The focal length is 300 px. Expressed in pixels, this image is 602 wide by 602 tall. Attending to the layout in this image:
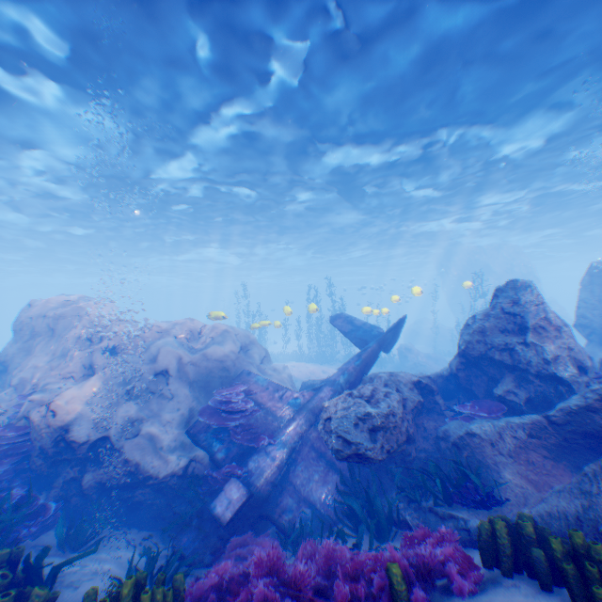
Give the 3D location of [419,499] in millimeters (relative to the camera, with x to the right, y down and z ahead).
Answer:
(2543, 4252, 6434)

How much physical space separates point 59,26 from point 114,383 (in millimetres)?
10300

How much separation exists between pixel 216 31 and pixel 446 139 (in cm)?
1116

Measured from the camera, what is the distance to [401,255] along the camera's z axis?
139 ft

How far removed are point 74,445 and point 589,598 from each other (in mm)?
9504

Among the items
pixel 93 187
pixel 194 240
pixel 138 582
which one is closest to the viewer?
pixel 138 582

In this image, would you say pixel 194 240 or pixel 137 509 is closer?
pixel 137 509

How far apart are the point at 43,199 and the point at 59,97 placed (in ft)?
40.7

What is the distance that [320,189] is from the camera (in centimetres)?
1992

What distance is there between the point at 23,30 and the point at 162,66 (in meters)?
3.63

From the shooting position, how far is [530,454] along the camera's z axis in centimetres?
608

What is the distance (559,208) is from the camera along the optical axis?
24.9 m

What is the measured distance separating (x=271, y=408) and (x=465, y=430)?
4999 mm

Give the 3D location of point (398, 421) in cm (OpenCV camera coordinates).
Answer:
(216, 269, 669)

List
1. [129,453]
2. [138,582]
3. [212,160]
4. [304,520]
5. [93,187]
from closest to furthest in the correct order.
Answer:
1. [138,582]
2. [304,520]
3. [129,453]
4. [212,160]
5. [93,187]

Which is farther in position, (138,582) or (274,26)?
(274,26)

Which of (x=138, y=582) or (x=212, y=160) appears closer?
(x=138, y=582)

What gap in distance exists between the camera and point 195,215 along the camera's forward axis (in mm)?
24234

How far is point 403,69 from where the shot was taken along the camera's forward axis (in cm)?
1037

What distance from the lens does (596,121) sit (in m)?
13.6

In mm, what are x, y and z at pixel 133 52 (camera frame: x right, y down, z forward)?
(-5260, -7794, 9430)

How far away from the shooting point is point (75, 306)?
1281 centimetres

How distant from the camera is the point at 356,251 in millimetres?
39188
